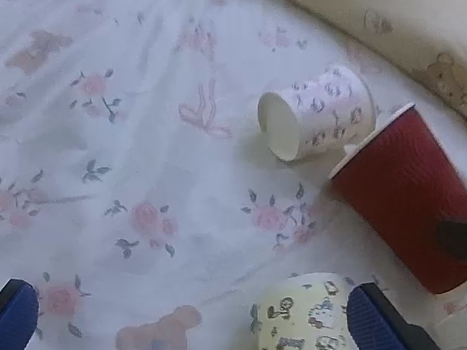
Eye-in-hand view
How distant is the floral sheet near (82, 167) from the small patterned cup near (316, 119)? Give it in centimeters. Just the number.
16.3
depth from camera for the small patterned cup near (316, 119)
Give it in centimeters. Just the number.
23.3
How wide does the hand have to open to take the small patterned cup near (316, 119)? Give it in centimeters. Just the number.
5.0
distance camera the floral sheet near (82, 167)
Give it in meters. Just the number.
0.247
